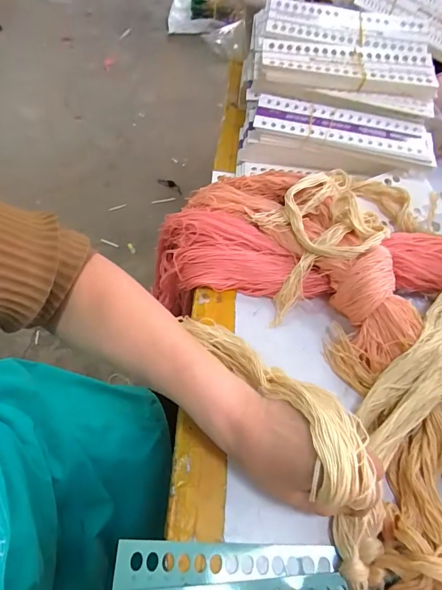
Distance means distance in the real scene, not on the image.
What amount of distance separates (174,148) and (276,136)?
1.211 meters

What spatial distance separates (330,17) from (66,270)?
62.9 centimetres

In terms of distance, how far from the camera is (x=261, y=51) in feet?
1.939

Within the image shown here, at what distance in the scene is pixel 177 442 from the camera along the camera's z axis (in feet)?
1.164

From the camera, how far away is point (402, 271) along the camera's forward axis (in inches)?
17.47

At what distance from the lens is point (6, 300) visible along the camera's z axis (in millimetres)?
275

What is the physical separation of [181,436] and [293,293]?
0.201m

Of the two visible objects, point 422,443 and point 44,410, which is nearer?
point 422,443

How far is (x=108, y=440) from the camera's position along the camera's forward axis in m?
0.470

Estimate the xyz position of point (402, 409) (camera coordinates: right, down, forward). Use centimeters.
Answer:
(16.6, 10.6, 34.6)

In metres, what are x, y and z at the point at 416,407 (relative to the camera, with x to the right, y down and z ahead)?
(0.179, 0.103, 0.347)

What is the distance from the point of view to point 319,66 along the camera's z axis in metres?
0.568

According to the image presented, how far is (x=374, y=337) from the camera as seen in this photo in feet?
1.304

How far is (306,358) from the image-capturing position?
1.374 feet

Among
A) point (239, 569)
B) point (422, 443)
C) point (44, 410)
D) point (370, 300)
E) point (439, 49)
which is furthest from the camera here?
point (439, 49)

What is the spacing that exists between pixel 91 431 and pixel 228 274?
262 millimetres

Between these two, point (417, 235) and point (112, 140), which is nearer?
point (417, 235)

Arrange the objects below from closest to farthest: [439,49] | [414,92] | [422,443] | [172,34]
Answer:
[422,443]
[414,92]
[439,49]
[172,34]

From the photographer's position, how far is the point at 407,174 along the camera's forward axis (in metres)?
0.555

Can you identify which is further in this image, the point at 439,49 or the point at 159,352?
the point at 439,49

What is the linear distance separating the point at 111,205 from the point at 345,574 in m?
1.455

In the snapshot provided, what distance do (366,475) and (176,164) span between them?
1.557 metres

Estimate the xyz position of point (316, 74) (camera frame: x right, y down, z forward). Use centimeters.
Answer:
(13.6, -31.5, 56.4)
